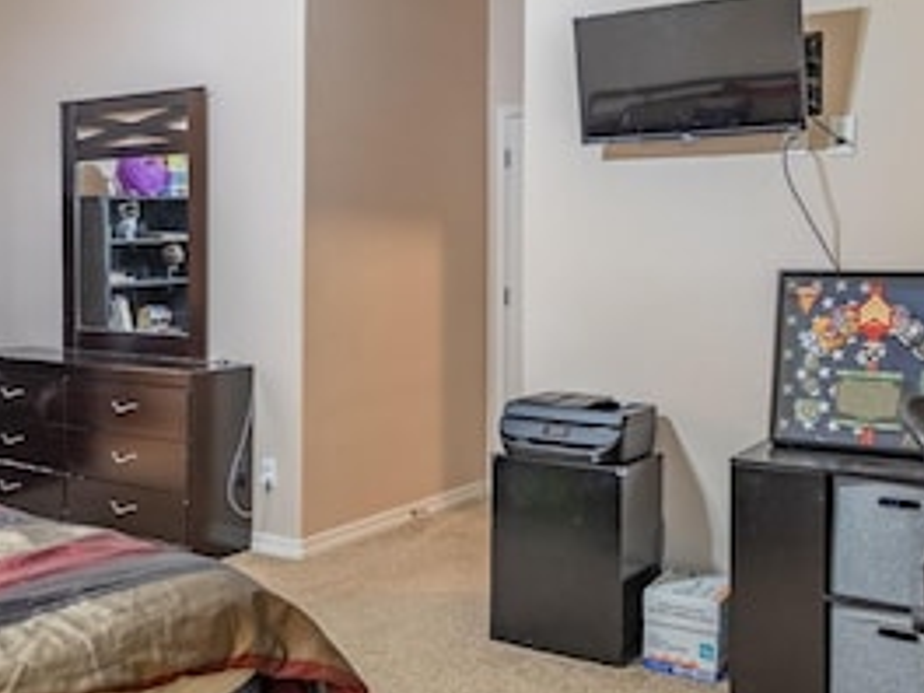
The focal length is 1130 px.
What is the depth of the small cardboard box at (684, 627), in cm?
330.1
